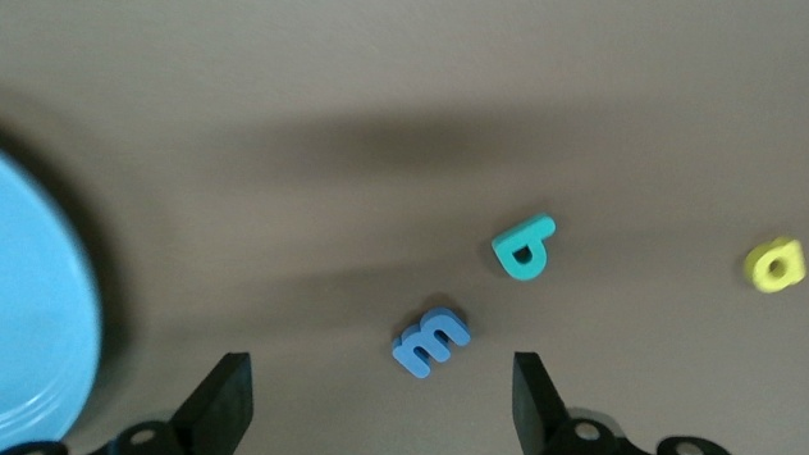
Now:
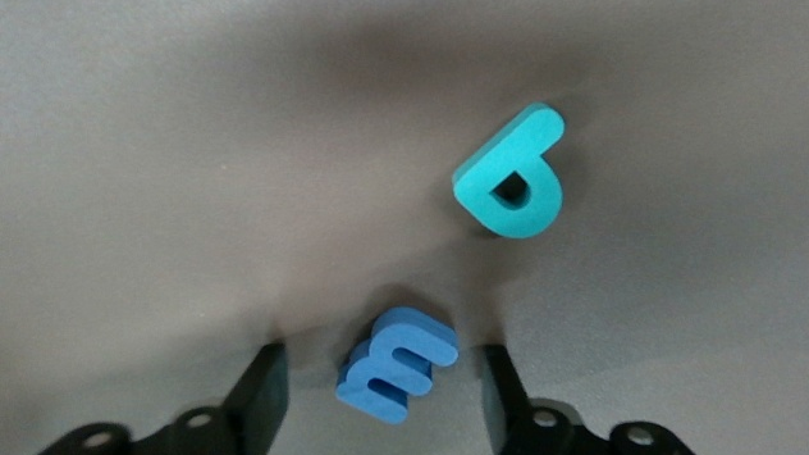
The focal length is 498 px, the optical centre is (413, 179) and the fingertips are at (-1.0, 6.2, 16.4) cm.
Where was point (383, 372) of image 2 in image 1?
[425, 344]
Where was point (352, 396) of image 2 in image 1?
[402, 356]
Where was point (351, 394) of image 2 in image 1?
[402, 354]
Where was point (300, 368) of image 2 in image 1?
[371, 334]
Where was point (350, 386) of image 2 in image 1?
[402, 349]
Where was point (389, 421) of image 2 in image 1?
[418, 376]
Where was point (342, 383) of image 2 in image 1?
[398, 346]
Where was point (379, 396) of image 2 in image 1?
[417, 358]
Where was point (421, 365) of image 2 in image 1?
[447, 343]
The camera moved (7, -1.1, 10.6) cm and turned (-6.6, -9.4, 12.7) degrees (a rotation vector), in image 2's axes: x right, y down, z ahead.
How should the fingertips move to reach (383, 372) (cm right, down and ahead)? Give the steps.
Same point in image 1: (425, 344)
Lens distortion: small
With the camera's turn undone = (425, 344) rotated by (6.6, 9.4, -12.7) degrees = (535, 270)
Shift in x = 535 - 383 = 152 px
Pixels from centre = 535 - 413 = 122 px
Depth = (focal length · move right - pixels from centre · move ahead) / shift = (498 · 7 - 122 · 10.6) / 152 = (3486 - 1293.2) / 152 = 2192.8 / 152 = 14.4 cm
Right of the camera = (x - centre x) · depth / focal length = (383 - 413) · 14.4 / 498 = -0.9 cm
Down from the camera = (y - centre y) · depth / focal length = (372 - 179) · 14.4 / 498 = 5.6 cm
From the fingertips = (right, down, depth) - fingertips = (-0.9, 5.6, 14.4) - (-1.0, 6.2, 16.4) = (0.1, -0.6, -2.0) cm
Would the fingertips close on that exact spot? yes
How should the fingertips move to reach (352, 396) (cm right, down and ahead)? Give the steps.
Same point in image 1: (402, 356)
Lens distortion: small
With the camera's turn undone = (402, 356) rotated by (6.6, 9.4, -12.7) degrees = (515, 285)
Shift in x = 515 - 352 = 163 px
Pixels from centre = 515 - 413 = 102 px
Depth = (focal length · move right - pixels from centre · move ahead) / shift = (498 · 7 - 102 · 10.6) / 163 = (3486 - 1081.2) / 163 = 2404.8 / 163 = 14.8 cm
Right of the camera = (x - centre x) · depth / focal length = (352 - 413) · 14.8 / 498 = -1.8 cm
Down from the camera = (y - centre y) · depth / focal length = (396 - 179) · 14.8 / 498 = 6.4 cm
From the fingertips = (right, down, depth) - fingertips = (-1.8, 6.4, 14.8) - (-1.0, 6.2, 16.4) = (-0.8, 0.2, -1.6) cm
Would the fingertips close on that exact spot? yes
